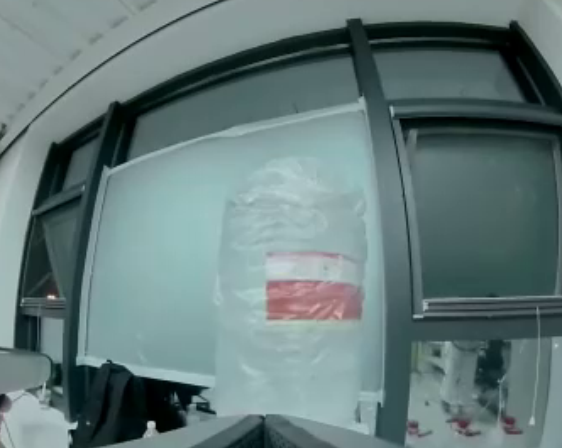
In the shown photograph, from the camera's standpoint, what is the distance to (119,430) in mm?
727

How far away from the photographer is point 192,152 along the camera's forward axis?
4.500 feet

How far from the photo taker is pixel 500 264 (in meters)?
0.83

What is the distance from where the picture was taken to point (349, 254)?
0.39 m

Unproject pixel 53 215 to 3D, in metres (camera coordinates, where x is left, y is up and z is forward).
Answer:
(1.803, 0.173, 1.658)

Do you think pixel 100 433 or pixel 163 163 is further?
pixel 163 163

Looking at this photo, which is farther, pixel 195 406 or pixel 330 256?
pixel 195 406

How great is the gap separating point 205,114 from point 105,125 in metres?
0.80

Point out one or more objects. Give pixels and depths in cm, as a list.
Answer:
- bottle (297, 288): 34.0 cm

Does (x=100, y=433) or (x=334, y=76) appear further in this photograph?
(x=334, y=76)

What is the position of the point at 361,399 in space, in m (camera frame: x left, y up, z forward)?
(-0.298, -0.599, 0.738)

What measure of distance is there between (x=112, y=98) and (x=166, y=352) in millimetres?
1880

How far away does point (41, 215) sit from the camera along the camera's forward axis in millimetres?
1690

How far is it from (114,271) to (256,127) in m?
1.09

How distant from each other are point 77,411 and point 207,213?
1.39 metres

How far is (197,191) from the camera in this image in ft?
4.14

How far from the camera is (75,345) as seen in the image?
1.11 m

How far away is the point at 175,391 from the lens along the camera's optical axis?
1000 millimetres
